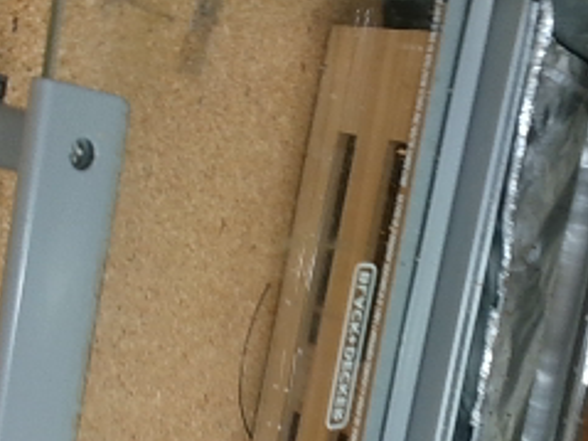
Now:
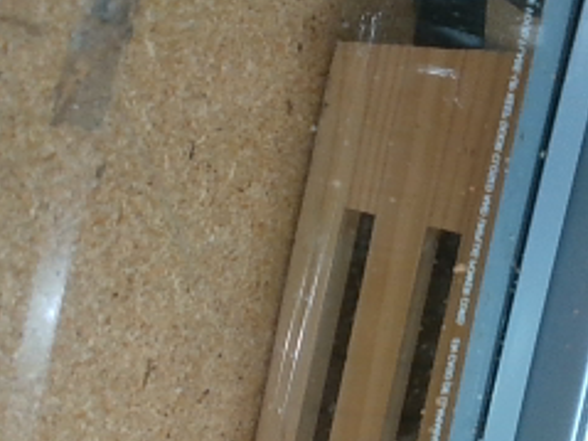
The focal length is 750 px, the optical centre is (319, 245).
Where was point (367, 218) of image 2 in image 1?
[351, 139]
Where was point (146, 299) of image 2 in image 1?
[221, 180]
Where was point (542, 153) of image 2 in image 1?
[450, 89]
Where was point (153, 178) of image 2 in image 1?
[227, 107]
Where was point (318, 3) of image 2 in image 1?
[320, 1]
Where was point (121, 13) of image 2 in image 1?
[212, 9]
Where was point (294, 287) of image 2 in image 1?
[306, 184]
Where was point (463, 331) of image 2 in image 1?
[405, 191]
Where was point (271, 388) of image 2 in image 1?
[292, 250]
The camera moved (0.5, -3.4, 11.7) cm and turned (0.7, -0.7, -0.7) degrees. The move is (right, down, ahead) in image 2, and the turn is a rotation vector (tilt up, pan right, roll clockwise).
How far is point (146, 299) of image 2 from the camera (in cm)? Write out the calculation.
In image 1: (221, 180)
Lens distortion: small
Without the rotation = (221, 180) rotated by (-0.7, 0.7, 0.7) degrees = (231, 188)
Disparity in y = 188 - 299 = -111 px
Pixels from centre = 188 - 245 = -57 px
Depth = (focal length * move down - pixels from centre * move ahead) / disparity = (750 * (-3.4) - (-57) * 11.7) / (-111) = (-2550 - (-666.9)) / (-111) = -1883.1 / (-111) = 17.0 cm
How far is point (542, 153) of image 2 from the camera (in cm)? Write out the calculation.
In image 1: (450, 89)
Lens distortion: small
Without the rotation = (450, 89) rotated by (-0.7, 0.7, 0.7) degrees = (461, 100)
Disparity in x = 461 - 542 = -81 px
Pixels from centre = 461 - 319 = 142 px
Depth = (focal length * move right - pixels from centre * move ahead) / disparity = (750 * 0.5 - 142 * 11.7) / (-81) = (375 - 1661.4) / (-81) = -1286.4 / (-81) = 15.9 cm
